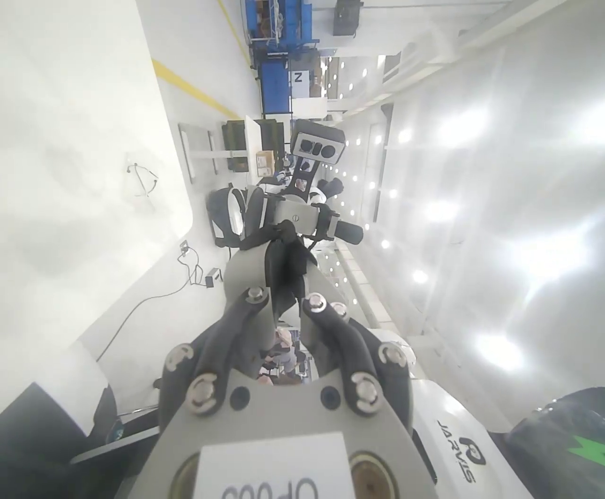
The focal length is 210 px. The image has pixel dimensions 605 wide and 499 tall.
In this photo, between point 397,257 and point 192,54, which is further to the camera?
point 397,257

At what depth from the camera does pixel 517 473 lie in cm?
33.6

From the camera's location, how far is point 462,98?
4.457 m

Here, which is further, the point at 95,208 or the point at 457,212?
the point at 457,212

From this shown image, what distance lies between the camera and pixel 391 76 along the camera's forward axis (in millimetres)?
5645

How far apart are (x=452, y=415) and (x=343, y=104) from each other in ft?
26.931

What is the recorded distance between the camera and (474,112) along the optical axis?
13.987 feet

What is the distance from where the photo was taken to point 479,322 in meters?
4.220

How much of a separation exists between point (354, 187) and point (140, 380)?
754.7cm

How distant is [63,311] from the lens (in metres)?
0.267

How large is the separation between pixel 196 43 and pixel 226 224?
2.032 m

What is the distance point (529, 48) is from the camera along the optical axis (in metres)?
3.545

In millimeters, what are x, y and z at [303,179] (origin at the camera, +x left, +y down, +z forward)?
(-20, -106, 326)

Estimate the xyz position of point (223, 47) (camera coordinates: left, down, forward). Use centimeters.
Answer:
(104.7, -311.0, 326.7)

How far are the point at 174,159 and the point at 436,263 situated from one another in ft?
19.132

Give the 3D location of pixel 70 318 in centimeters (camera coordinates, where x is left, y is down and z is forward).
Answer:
(28.7, 9.2, 27.5)

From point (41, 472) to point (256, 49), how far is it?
23.665ft

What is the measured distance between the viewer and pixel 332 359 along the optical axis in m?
0.077

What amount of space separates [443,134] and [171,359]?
21.189 ft

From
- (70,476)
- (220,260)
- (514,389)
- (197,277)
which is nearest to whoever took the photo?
(70,476)

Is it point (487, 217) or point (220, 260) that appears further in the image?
point (487, 217)

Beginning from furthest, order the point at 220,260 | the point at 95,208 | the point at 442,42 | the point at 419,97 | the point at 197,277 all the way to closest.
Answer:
the point at 419,97
the point at 442,42
the point at 220,260
the point at 197,277
the point at 95,208

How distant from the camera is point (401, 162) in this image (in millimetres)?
5868
